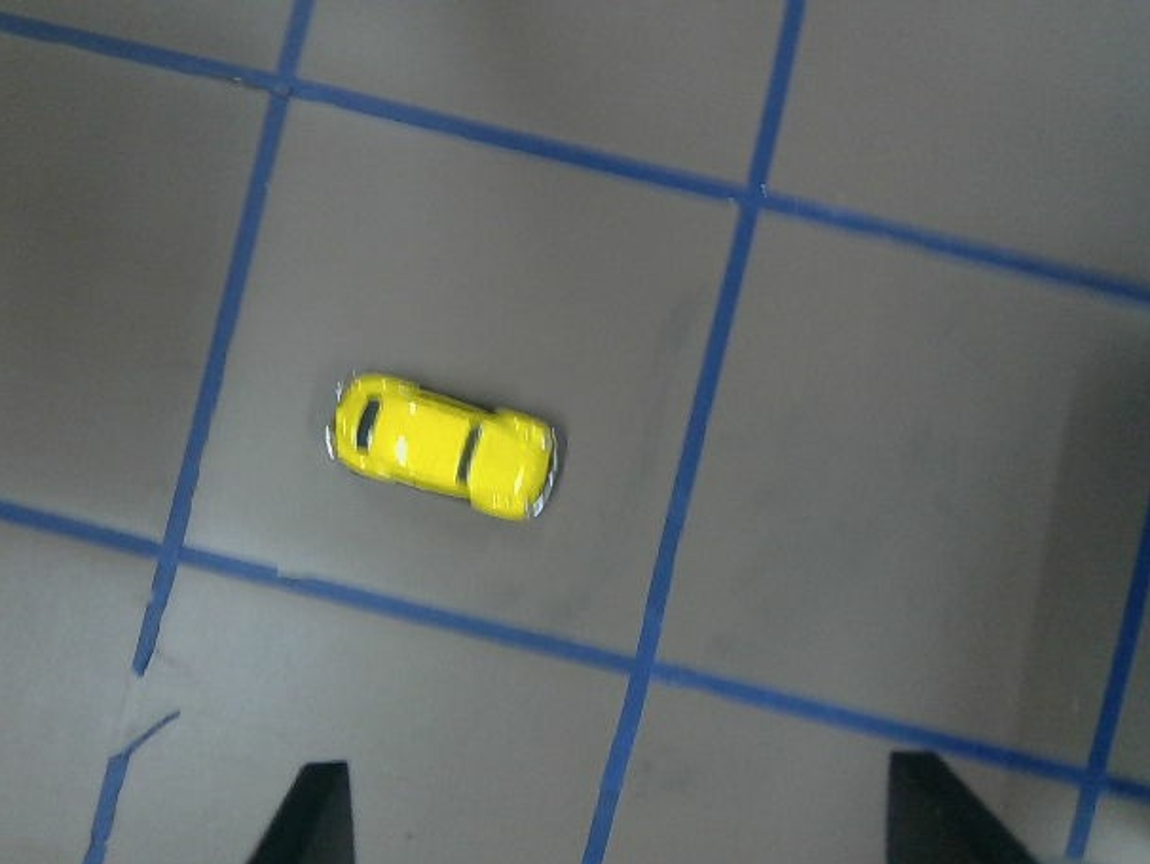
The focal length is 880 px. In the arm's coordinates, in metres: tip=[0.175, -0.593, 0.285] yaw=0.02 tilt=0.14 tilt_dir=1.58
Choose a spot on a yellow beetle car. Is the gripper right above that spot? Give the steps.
Yellow beetle car: pixel (399, 432)
Spot straight below the gripper: (575, 597)
Gap right in the image: about -0.083 m
Gap up in the image: about 0.084 m
Image right, in the arm's axes = (cos(yaw), sin(yaw)) = (cos(0.02), sin(0.02)) = (1.000, 0.020)
Image up, in the arm's axes = (-sin(yaw), cos(yaw)) = (-0.020, 1.000)
Move = gap right * image right + gap up * image up = -0.083 * (1.000, 0.020) + 0.084 * (-0.020, 1.000) = (-0.085, 0.082) m
Goal = tip + move = (0.175, -0.593) + (-0.085, 0.082) = (0.090, -0.511) m
Length of the move = sqrt((-0.085)^2 + 0.082^2) = 0.118 m
Lined up (within 0.02 m)? 0.118 >= 0.02, so no
